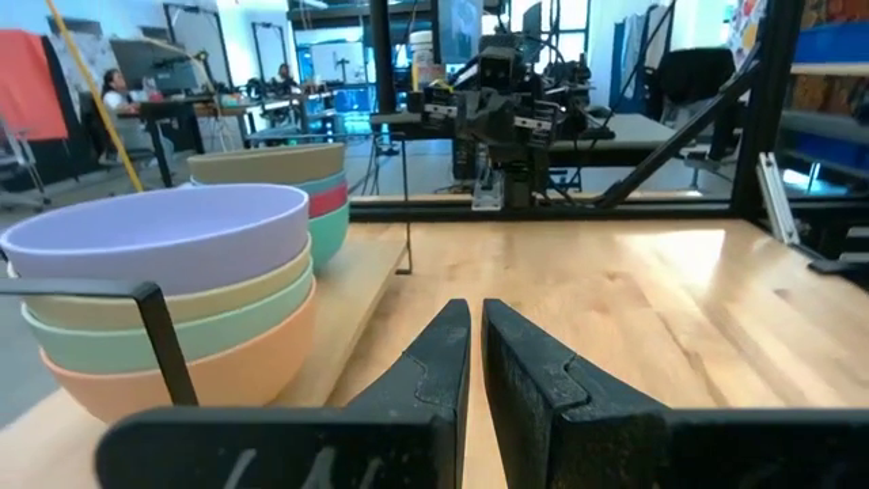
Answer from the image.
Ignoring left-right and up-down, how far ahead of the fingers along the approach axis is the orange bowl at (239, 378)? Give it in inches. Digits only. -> 3.8
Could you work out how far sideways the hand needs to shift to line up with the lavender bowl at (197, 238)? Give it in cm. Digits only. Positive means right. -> -11.6
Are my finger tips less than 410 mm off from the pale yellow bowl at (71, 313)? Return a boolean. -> true
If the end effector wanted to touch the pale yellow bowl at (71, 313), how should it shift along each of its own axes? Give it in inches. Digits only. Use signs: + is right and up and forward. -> [-6.9, -1.5, 3.0]
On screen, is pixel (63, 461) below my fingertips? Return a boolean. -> true
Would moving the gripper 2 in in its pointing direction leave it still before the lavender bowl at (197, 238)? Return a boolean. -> true
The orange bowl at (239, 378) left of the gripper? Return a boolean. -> true
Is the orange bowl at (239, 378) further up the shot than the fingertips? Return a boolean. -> false
